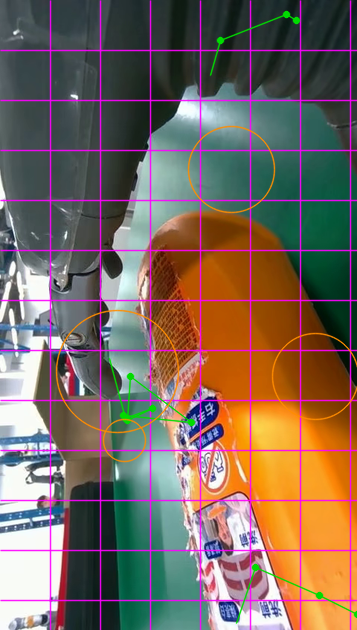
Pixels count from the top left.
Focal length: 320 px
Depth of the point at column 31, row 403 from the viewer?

Around 24.7 inches.

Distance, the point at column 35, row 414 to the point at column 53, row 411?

My estimate is 4.0 inches.

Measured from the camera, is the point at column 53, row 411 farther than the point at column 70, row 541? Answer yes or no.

yes

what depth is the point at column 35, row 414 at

I'd say 25.3 inches.

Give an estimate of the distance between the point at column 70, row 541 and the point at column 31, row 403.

Roughly 10.7 inches.

